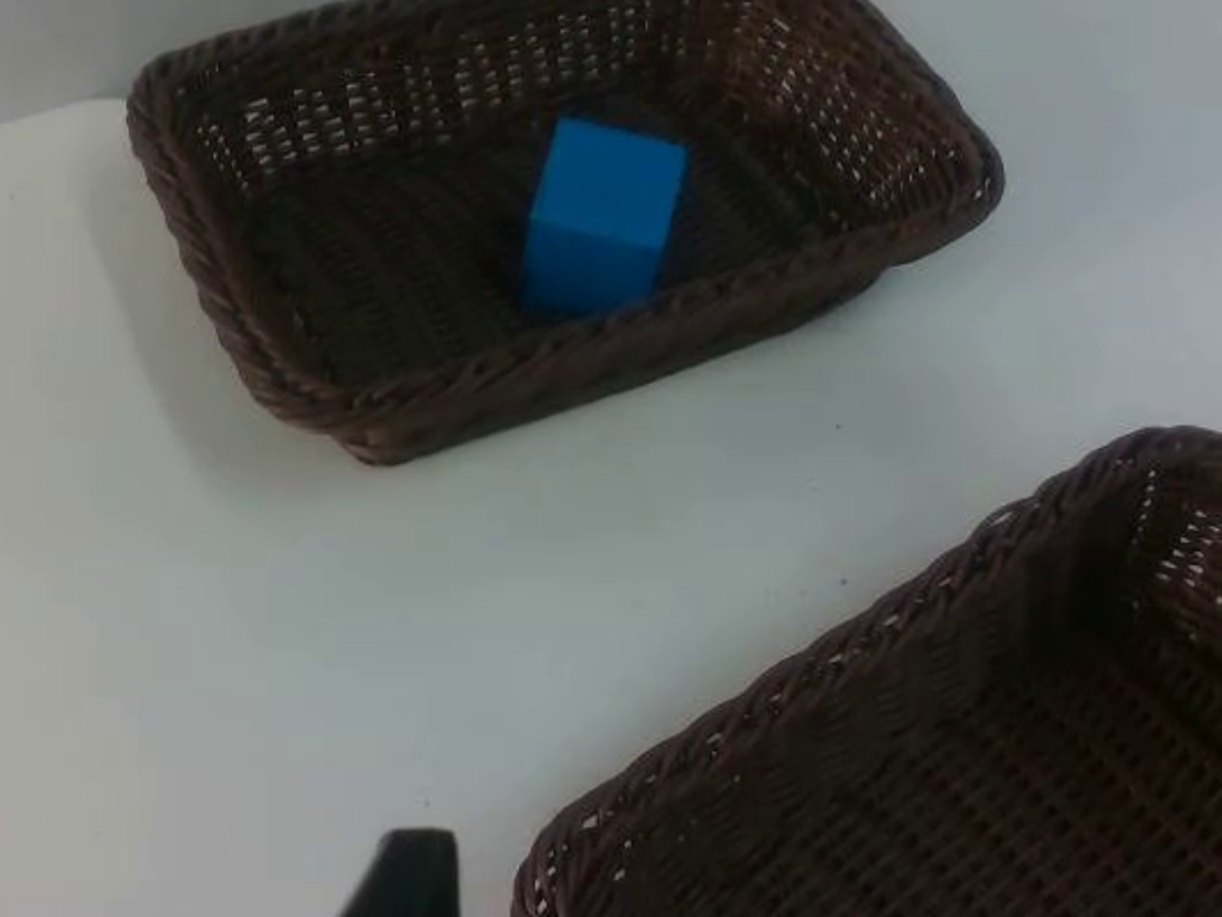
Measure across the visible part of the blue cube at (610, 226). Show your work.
Physical span: about 4.8 cm
Edge pixels: (533, 206), (664, 241)
Apparent span = sqrt((664 - 533)^2 + (241 - 206)^2) = 136 px
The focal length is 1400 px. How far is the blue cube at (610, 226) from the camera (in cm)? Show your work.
Distance from the camera = focal length * physical span / apparent span = 1400 * 4.8 / 136 = 49.4 cm
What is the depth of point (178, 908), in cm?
43.4
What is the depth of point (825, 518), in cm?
52.0
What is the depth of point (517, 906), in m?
0.38
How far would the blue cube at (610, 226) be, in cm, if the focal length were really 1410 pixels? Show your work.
Distance from the camera = focal length * physical span / apparent span = 1410 * 4.8 / 136 = 49.8 cm
